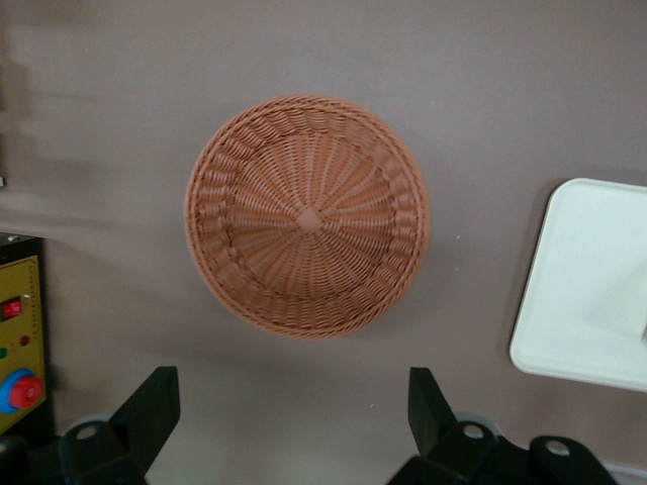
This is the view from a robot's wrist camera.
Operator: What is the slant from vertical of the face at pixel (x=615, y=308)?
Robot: approx. 89 degrees
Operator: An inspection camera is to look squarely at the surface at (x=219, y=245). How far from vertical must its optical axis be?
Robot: approx. 56 degrees
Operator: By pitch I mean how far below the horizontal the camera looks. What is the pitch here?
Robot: approx. 78 degrees
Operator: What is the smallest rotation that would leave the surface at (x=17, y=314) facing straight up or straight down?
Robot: approx. 90 degrees
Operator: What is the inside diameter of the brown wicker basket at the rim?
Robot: approx. 27.3 cm
